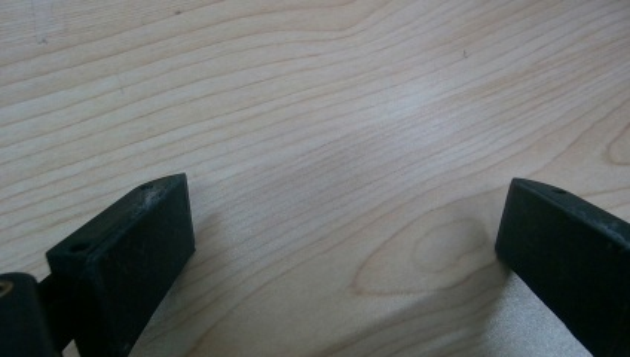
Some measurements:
The depth at the point at (587, 85) is 12.4cm.
The depth at the point at (311, 113) is 11.7cm.
The depth at the point at (434, 82) is 12.4cm.
